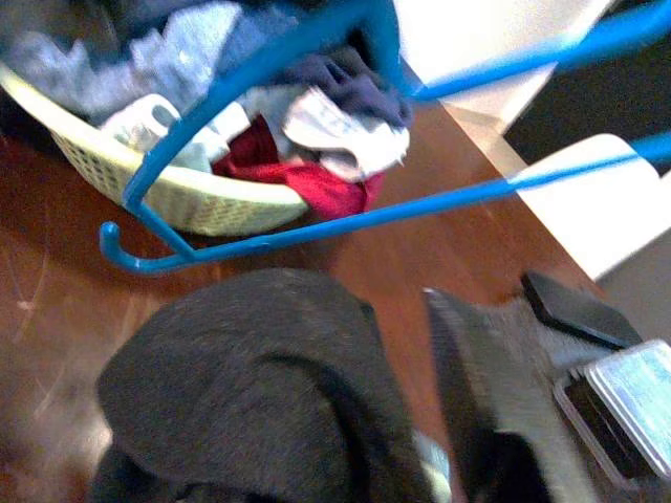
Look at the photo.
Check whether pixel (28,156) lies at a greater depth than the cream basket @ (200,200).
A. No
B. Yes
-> B
